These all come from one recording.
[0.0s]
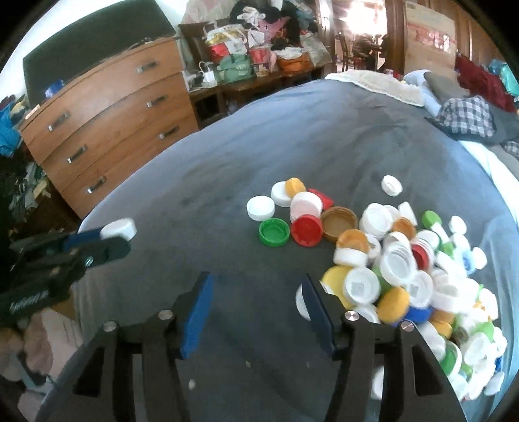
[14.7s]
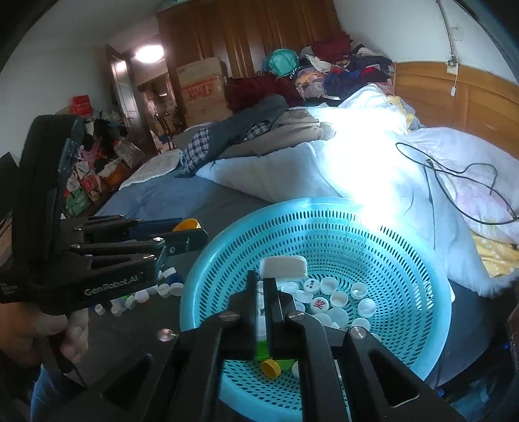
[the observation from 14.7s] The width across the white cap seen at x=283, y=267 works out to 0.7 inches.
